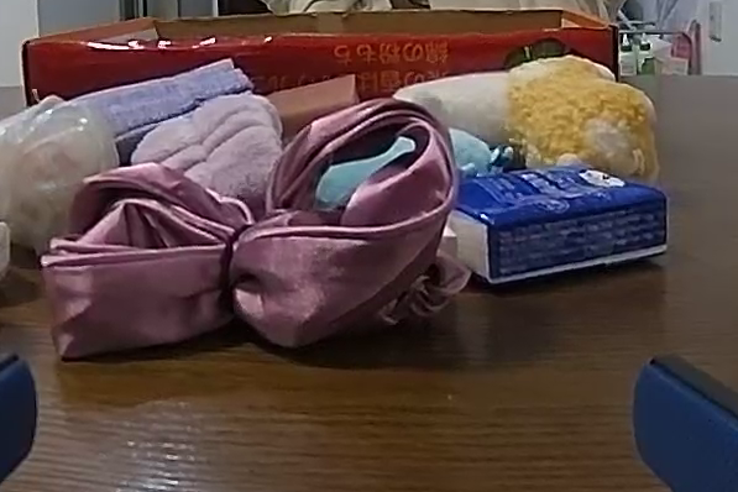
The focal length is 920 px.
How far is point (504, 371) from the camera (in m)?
0.234
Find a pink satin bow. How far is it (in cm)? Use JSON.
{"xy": [263, 244], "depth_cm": 24.7}
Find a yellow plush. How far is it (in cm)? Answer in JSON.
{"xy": [579, 120], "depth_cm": 37.2}
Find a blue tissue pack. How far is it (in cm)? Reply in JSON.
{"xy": [566, 231], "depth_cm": 29.8}
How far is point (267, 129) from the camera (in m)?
0.329
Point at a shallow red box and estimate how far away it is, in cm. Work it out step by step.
Pixel: (325, 58)
Endpoints: (23, 64), (616, 45)
Size in the image = sqrt((616 - 23)^2 + (64 - 45)^2) = 593 px
True size: about 32.3 cm
Depth = focal length * true size / size in the image = 920 * 32.3 / 593 = 50.1 cm
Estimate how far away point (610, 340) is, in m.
0.251
